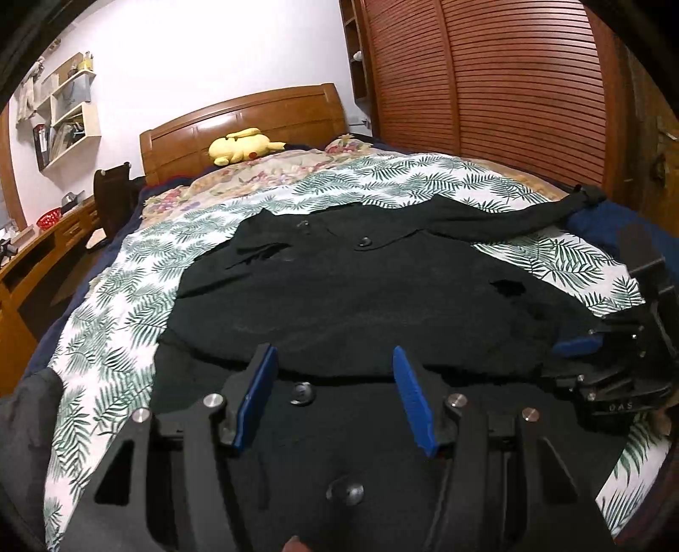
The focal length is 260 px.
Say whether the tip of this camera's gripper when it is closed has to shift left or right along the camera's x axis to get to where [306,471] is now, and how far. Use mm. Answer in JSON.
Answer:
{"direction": "left", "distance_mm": 22}

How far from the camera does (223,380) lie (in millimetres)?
229

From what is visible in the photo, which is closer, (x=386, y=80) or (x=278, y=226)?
(x=278, y=226)

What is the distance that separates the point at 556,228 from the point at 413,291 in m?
0.38

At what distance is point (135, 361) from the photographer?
0.877 ft

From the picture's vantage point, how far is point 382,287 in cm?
32.8

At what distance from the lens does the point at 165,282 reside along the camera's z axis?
1.461 feet

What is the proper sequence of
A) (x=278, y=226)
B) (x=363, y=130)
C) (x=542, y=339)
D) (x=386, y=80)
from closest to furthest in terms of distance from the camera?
(x=542, y=339), (x=278, y=226), (x=386, y=80), (x=363, y=130)

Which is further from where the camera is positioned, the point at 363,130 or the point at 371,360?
the point at 363,130

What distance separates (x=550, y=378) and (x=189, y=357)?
36.5cm

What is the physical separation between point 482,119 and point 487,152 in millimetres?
142

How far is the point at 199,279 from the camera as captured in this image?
0.38 m

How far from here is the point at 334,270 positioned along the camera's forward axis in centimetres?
37.9

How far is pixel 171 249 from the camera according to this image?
58.6 centimetres

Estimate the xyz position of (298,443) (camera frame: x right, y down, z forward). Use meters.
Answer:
(-0.029, 0.124, 0.171)

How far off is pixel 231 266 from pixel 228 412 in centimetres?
38.4

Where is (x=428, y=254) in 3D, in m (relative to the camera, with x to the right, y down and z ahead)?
(0.135, -0.040, 0.369)

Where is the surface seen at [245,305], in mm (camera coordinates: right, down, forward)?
(-117, 30, 315)

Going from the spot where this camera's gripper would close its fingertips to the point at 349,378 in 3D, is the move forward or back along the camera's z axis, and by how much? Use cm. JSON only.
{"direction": "forward", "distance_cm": 8.5}

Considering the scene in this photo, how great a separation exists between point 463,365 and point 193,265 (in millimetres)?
451

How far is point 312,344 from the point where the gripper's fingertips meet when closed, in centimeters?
13.0

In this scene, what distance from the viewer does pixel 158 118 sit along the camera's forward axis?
4.092 feet

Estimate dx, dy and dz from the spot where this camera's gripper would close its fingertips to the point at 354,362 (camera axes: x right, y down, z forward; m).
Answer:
(0.015, 0.039, 0.099)

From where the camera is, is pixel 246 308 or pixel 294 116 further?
pixel 294 116

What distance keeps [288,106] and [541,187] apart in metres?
1.67

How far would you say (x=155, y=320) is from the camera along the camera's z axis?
34.2 centimetres

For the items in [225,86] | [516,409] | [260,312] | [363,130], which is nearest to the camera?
[516,409]
